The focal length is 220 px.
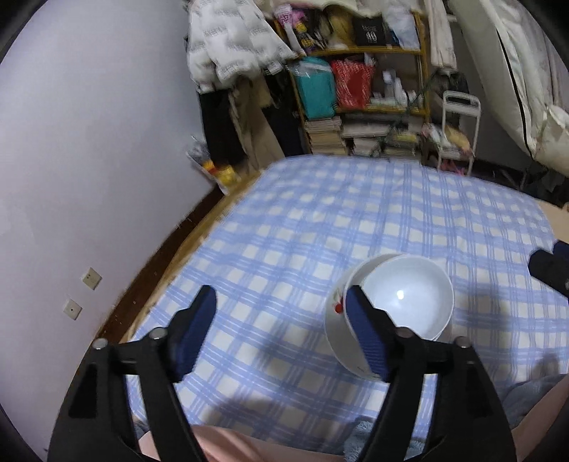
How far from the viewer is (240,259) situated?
16.53 inches

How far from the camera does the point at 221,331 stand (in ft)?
1.03

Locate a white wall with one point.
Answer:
(89, 141)

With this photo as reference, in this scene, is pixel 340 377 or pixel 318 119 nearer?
pixel 340 377

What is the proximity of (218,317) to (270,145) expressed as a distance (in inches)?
40.80

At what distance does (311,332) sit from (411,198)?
34.6 centimetres

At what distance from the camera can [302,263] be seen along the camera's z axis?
0.38m

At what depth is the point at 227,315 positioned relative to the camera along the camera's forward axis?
0.34 metres

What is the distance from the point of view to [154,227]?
107.4 cm

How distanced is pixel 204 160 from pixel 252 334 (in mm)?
1051

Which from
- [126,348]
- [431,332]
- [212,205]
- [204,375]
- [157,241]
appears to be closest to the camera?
[126,348]

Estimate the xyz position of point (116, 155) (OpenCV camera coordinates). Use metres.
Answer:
(-0.794, -0.367, 0.793)

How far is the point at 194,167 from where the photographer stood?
1216 mm

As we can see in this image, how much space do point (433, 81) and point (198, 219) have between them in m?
1.53

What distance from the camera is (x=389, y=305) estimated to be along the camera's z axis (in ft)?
0.77

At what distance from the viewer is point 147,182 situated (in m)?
0.97

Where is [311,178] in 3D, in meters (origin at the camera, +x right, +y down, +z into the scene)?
(0.078, -0.139, 0.558)

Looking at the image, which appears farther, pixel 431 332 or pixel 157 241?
pixel 157 241
